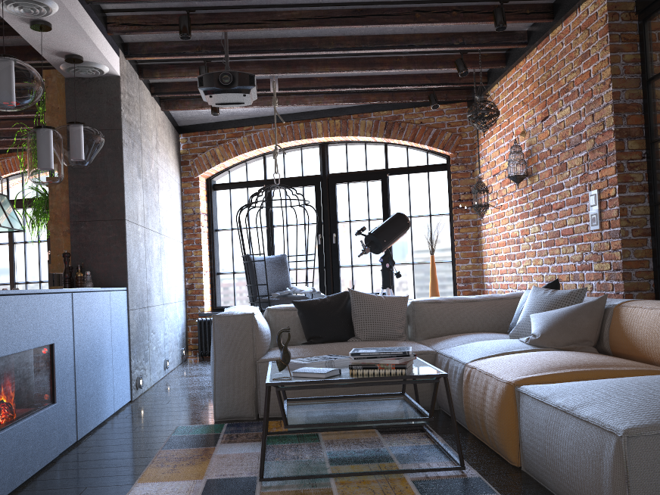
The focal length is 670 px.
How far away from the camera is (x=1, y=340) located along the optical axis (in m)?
2.66

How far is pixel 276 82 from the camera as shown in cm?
627

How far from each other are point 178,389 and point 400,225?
260 cm

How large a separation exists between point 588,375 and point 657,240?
1614 mm

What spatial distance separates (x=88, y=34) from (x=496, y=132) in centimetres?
378

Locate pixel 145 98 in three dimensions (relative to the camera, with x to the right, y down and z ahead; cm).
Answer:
(-163, -131, 592)

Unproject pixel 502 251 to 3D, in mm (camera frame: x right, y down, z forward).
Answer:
(1608, 40, 6302)

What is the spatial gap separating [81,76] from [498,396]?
3.70 m

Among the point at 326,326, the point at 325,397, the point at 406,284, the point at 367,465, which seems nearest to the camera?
the point at 367,465

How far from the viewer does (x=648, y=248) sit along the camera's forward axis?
4148mm

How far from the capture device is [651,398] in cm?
221

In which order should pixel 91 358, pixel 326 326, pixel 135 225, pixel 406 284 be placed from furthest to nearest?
pixel 406 284 → pixel 135 225 → pixel 326 326 → pixel 91 358

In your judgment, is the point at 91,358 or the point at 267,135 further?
the point at 267,135

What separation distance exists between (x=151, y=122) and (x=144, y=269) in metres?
1.48

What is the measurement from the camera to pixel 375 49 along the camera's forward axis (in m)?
5.30

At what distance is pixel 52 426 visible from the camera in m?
3.20

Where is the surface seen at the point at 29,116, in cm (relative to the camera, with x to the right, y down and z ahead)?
(-321, -140, 711)

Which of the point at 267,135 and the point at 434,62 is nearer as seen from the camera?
the point at 434,62

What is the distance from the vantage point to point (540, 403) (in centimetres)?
254

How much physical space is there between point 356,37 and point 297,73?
709mm

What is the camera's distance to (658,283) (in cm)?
409

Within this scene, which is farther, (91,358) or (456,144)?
(456,144)

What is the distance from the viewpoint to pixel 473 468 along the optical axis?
2.83m
